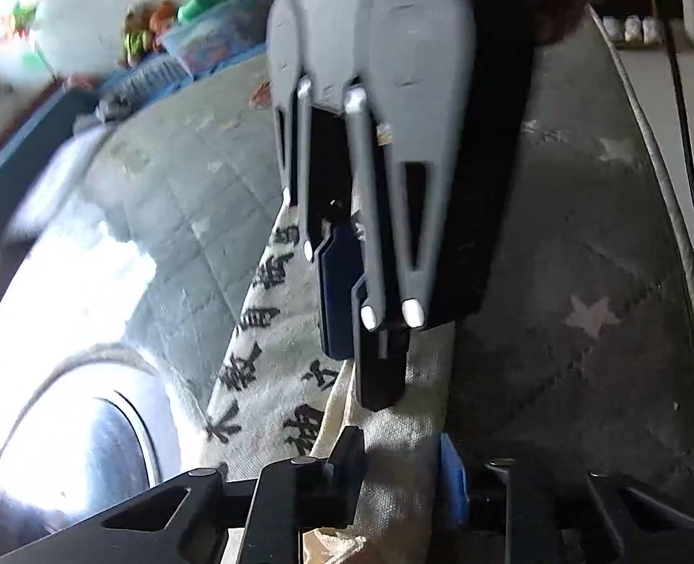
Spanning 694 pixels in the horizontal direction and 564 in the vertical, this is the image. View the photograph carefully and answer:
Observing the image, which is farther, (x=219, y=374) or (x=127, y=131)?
(x=127, y=131)

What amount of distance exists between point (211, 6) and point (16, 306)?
169.3cm

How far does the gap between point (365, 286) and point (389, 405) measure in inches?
2.16

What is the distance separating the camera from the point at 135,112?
2.083 metres

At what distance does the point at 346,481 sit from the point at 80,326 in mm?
340

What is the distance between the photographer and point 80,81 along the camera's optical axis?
7.411 feet

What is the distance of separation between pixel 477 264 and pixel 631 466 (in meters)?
0.100

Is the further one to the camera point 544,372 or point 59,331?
point 59,331

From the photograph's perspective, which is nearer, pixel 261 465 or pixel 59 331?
pixel 261 465

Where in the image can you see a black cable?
[686,139]

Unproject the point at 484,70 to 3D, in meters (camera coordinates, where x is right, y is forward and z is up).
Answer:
(0.024, 0.078, 0.040)

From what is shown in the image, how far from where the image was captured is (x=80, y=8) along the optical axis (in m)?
1.925

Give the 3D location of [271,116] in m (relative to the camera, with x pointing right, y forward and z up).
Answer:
(-0.075, 0.430, 0.160)

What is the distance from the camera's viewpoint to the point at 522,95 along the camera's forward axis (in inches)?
3.33

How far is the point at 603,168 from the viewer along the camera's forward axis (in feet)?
0.733

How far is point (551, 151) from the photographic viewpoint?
0.811ft

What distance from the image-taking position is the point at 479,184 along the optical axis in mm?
95

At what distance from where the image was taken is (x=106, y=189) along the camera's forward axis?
54.2cm
